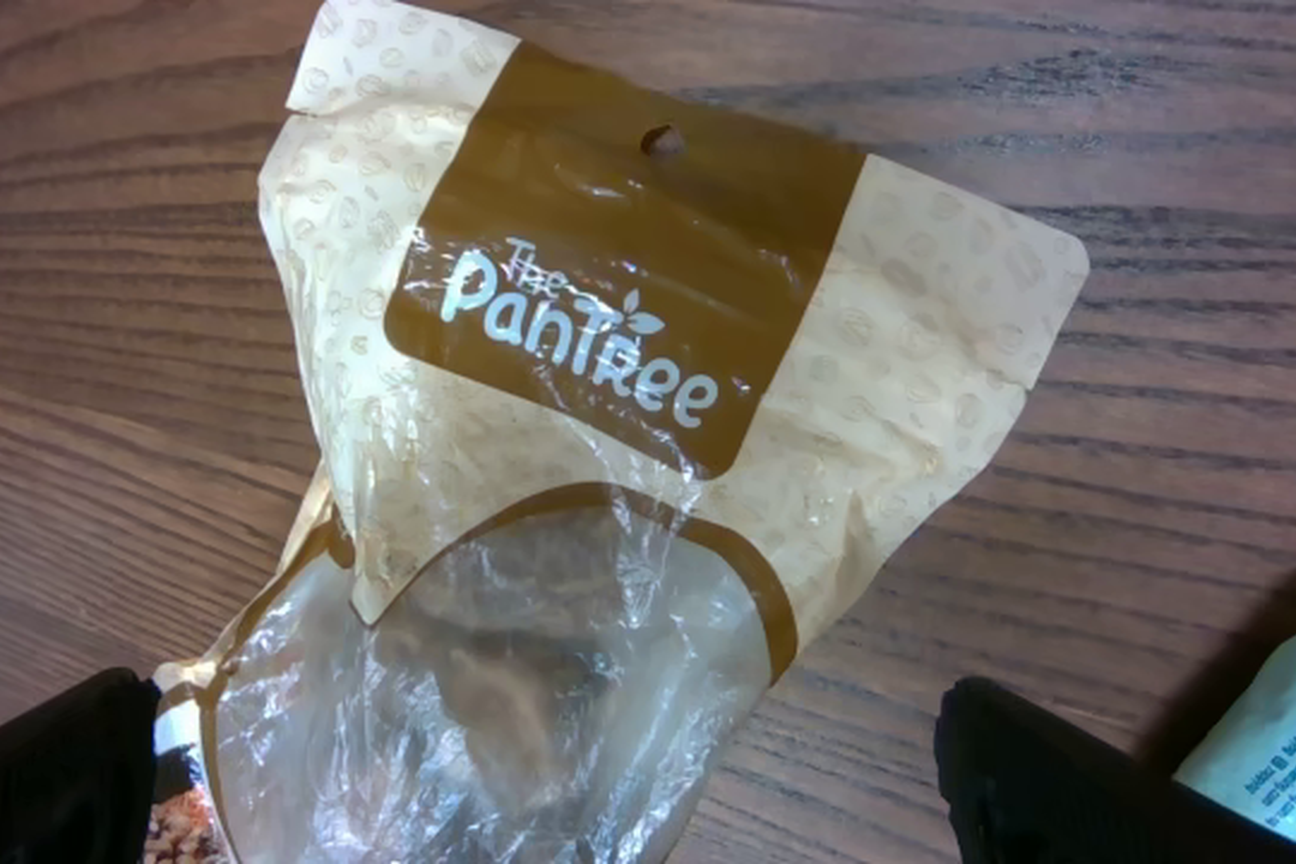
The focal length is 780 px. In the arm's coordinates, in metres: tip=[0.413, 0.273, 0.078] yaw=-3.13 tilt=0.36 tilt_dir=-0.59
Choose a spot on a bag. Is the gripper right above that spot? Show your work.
Bag: at (622, 411)
Going straight down, the gripper lands at: (658, 544)
Gap right in the image ≈ -0.007 m
Gap up in the image ≈ 0.027 m
Image right, in the arm's axes = (cos(yaw), sin(yaw)) = (cos(-3.13), sin(-3.13)) = (-1.000, -0.012)
Image up, in the arm's axes = (-sin(yaw), cos(yaw)) = (0.012, -1.000)
Move = gap right * image right + gap up * image up = -0.007 * (-1.000, -0.012) + 0.027 * (0.012, -1.000) = (0.007, -0.027) m
New position = tip + move = (0.413, 0.273) + (0.007, -0.027) = (0.420, 0.246) m
Length of the move = sqrt(0.007^2 + (-0.027)^2) = 0.028 m
Lined up (within 0.02 m)? 0.028 >= 0.02, so no
